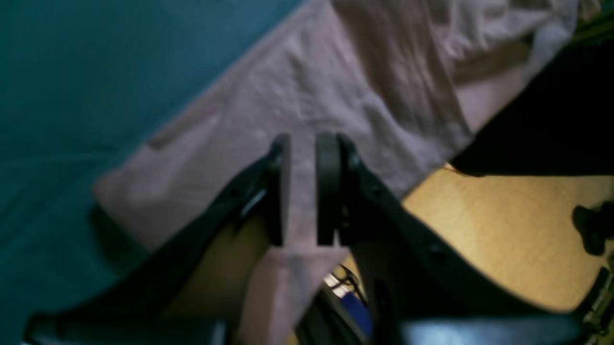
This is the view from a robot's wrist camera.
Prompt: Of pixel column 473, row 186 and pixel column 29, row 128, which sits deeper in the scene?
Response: pixel column 473, row 186

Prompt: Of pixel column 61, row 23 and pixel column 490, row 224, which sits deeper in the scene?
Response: pixel column 490, row 224

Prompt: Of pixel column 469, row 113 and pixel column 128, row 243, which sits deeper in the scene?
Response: pixel column 469, row 113

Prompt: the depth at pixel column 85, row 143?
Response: around 16.0cm

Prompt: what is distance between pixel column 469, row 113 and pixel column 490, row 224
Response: around 121.0cm

